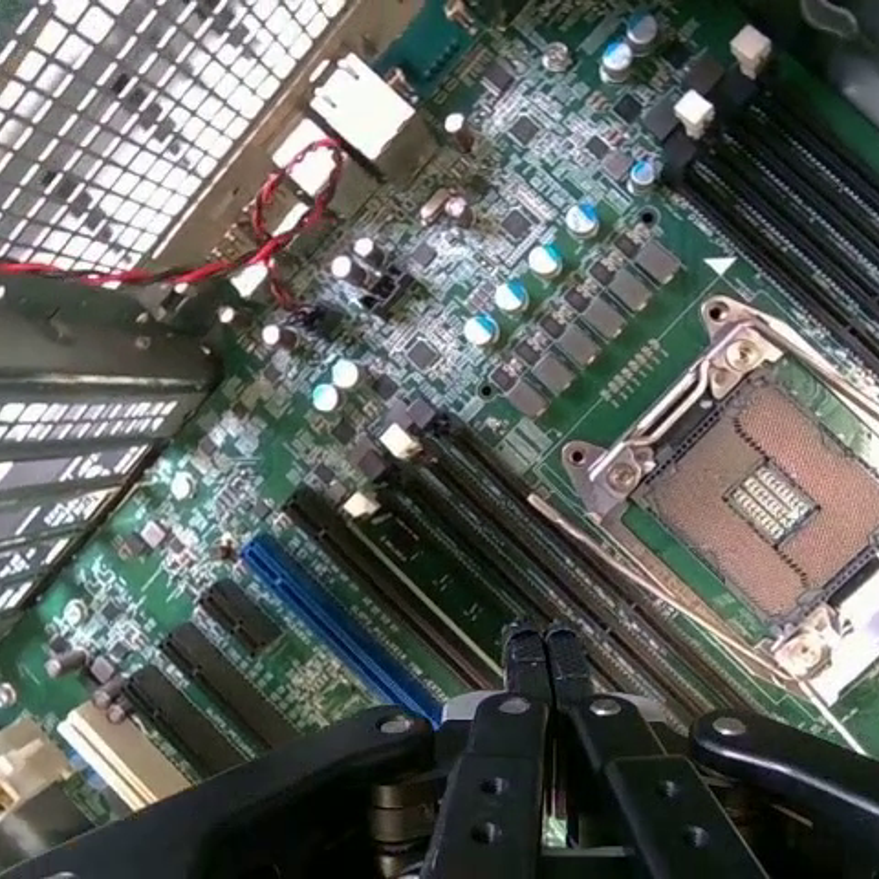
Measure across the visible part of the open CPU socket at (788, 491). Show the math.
Physical size: about 6.7 cm
Endpoints: (716, 578), (874, 390)
Size in the image = sqrt((874 - 716)^2 + (578 - 390)^2) = 246 px
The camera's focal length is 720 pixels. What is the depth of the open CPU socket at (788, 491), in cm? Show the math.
Depth = focal length * physical size / size in the image = 720 * 6.7 / 246 = 19.6 cm
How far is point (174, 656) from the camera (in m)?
0.222
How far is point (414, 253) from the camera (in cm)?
21.2
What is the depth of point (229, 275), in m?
0.207
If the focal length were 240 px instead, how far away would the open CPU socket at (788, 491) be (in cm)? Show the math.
Depth = focal length * physical size / size in the image = 240 * 6.7 / 246 = 6.5 cm
